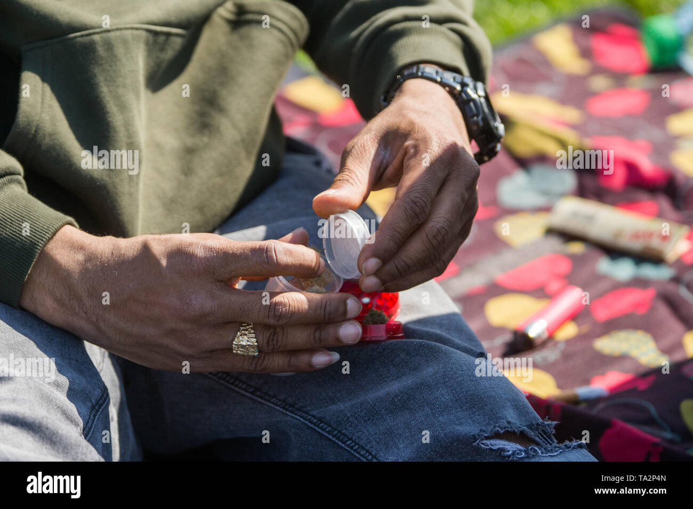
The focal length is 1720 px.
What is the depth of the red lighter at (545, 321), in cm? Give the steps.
Edge pixels: (504, 356), (584, 291)
Physical size ≈ 7.5 cm
Size in pixels = √((584 - 504)² + (356 - 291)²) = 103 px
Depth = focal length × physical size / size in pixels = 1720 × 7.5 / 103 = 125.2 cm
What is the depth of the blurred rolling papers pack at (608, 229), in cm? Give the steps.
Edge pixels: (549, 212), (686, 249)
Physical size ≈ 11.4 cm
Size in pixels = √((686 - 549)² + (249 - 212)²) = 142 px
Depth = focal length × physical size / size in pixels = 1720 × 11.4 / 142 = 138.1 cm
